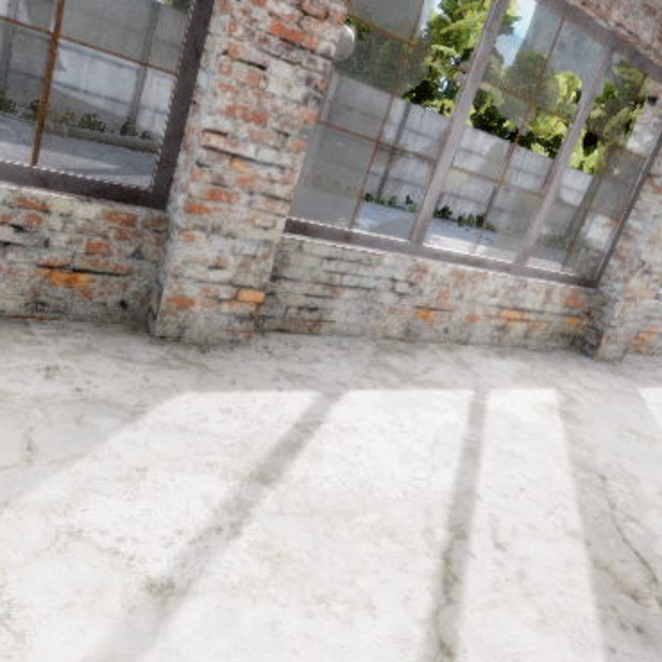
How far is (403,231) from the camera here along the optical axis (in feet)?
54.9

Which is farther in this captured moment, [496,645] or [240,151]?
[240,151]

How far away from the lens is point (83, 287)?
3401mm

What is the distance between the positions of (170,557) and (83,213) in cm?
193

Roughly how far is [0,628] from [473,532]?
5.92ft

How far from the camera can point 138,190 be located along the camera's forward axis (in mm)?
3381

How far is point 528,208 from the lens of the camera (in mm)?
25219

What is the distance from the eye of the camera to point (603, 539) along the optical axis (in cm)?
290

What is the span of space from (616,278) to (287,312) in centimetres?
367

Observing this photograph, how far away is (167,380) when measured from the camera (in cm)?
317

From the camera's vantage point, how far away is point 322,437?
10.1 feet

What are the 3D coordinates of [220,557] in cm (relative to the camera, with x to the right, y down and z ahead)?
(-37, 79, 218)

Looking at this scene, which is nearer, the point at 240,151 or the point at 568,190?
the point at 240,151

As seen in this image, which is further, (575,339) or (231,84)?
(575,339)

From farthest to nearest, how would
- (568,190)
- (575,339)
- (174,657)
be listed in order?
(568,190) > (575,339) > (174,657)

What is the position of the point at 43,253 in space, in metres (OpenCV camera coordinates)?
(-1.48, -0.43, 3.23)

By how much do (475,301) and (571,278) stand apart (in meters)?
1.40

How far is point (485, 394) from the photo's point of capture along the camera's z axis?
13.7ft

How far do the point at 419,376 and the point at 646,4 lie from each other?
11.7 feet

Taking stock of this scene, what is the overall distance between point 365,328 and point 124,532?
2602mm

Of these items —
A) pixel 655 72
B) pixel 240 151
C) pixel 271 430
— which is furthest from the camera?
pixel 655 72

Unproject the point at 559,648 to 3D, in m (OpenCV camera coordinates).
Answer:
(0.88, 1.20, 2.17)

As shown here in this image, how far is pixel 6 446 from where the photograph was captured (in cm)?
242
